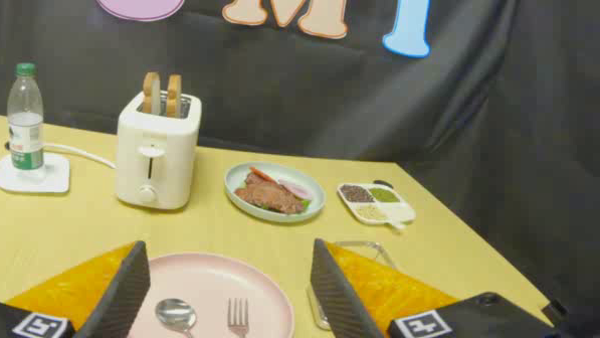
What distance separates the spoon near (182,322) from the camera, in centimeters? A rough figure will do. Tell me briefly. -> Depth: 31 cm.
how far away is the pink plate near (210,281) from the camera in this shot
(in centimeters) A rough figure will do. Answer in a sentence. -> It's roughly 39 cm from the lens.
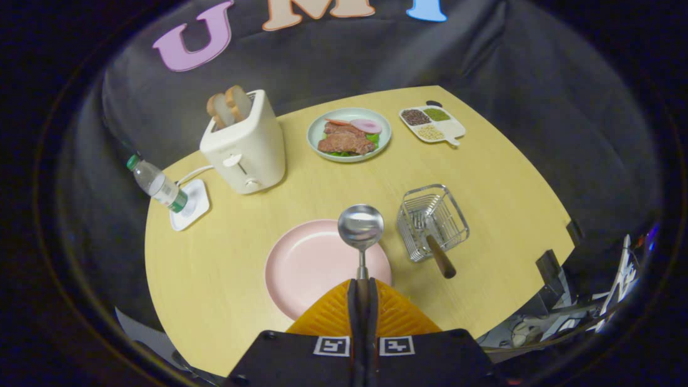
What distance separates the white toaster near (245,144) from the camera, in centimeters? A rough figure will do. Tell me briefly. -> Depth: 31 cm.
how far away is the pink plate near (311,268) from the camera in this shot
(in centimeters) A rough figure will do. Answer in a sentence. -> It's roughly 31 cm from the lens.
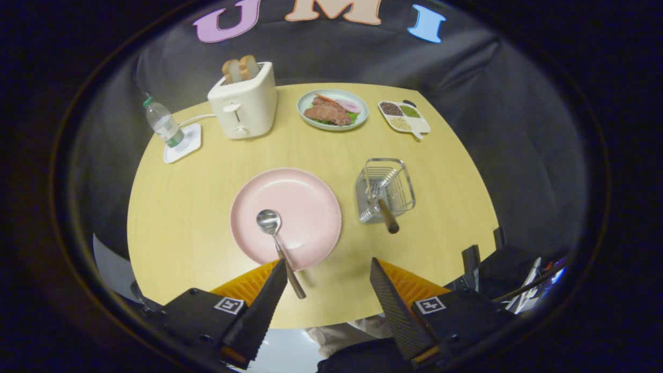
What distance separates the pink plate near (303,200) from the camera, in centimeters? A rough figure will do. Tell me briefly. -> Depth: 33 cm.
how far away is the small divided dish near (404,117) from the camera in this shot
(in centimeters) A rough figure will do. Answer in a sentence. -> It's roughly 50 cm from the lens.
